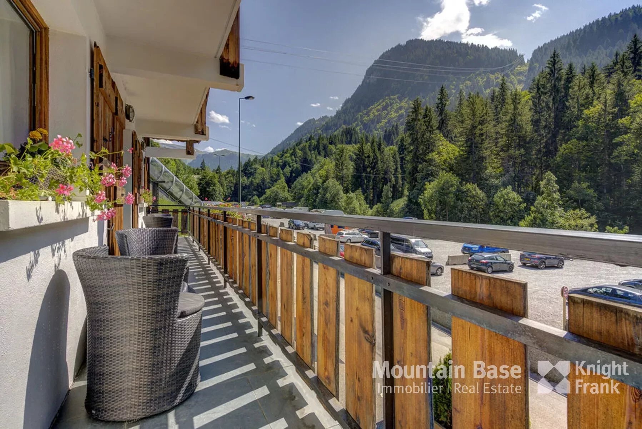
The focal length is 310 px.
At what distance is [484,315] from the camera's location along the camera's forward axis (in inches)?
28.5

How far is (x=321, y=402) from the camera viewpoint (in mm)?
1453

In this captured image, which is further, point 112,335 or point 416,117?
point 416,117

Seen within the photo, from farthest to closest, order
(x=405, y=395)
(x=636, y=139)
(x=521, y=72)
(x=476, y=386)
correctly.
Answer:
(x=521, y=72) → (x=636, y=139) → (x=405, y=395) → (x=476, y=386)

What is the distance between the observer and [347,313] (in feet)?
4.38

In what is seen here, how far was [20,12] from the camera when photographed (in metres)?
1.76

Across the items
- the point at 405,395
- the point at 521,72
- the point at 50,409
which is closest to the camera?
the point at 405,395

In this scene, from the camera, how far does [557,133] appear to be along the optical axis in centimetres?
3544

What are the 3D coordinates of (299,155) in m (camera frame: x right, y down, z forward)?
(-4.63, -12.58, 66.81)

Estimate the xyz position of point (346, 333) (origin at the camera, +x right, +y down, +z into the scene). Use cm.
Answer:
(11, 52, 136)

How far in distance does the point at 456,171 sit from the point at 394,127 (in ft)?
102

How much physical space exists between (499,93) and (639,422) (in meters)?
48.3

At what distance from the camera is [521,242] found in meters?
0.66

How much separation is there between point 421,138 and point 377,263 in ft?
149

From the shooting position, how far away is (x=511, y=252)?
29.6 inches

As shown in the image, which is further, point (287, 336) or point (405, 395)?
point (287, 336)

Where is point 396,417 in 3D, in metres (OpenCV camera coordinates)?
(0.26, 0.70, 1.07)

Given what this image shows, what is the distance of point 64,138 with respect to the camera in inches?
61.6

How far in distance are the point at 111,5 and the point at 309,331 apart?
3.03m

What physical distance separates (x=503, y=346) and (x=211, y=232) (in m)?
4.19

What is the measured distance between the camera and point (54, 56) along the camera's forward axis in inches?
82.1

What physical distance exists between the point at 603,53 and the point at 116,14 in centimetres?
8627

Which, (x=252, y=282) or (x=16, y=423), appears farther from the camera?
(x=252, y=282)
